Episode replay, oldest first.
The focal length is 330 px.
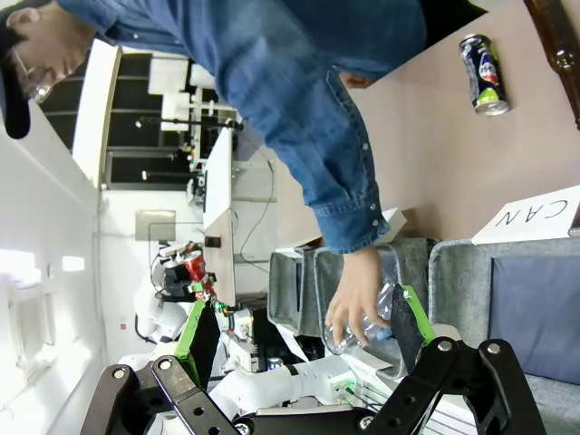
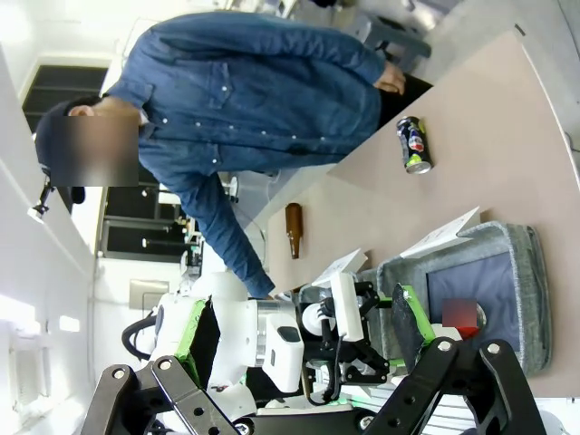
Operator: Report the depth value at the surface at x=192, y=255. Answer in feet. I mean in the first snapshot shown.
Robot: It's 3.1 feet away.
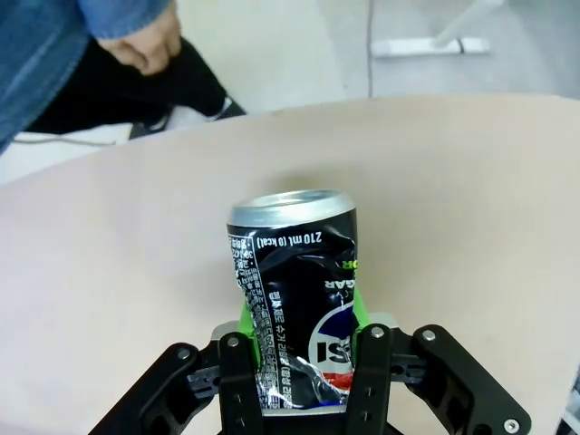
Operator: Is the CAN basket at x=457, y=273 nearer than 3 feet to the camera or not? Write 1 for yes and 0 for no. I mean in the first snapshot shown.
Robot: 1
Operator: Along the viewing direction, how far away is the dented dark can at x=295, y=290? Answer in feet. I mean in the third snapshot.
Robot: Its depth is about 0.4 feet.
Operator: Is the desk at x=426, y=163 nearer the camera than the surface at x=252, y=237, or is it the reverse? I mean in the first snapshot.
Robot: The desk at x=426, y=163 is nearer the lens.
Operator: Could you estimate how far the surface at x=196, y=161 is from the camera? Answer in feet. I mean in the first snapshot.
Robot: It's 15.0 feet away.
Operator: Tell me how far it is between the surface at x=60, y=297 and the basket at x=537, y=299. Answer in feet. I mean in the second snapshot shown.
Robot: It comes to 14.3 feet.
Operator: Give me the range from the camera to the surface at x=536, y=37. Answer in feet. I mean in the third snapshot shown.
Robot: The depth is 3.1 feet.
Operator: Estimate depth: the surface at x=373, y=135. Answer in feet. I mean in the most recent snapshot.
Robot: Looks like 0.6 feet.
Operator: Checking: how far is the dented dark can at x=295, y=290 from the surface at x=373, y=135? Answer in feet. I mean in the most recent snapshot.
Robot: Looks like 0.4 feet.
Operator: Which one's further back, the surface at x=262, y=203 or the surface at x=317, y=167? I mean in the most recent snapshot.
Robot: The surface at x=317, y=167 lies farther out.
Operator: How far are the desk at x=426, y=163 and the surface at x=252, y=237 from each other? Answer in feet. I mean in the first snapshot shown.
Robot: I'd say 6.5 feet.
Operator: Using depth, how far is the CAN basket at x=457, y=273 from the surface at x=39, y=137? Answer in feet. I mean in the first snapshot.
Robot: Somewhere around 11.7 feet.
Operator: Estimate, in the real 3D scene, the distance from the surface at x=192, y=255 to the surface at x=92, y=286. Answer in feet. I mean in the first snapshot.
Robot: That's roughly 15.0 feet.
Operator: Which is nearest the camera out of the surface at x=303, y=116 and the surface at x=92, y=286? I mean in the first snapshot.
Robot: The surface at x=303, y=116 is closest.
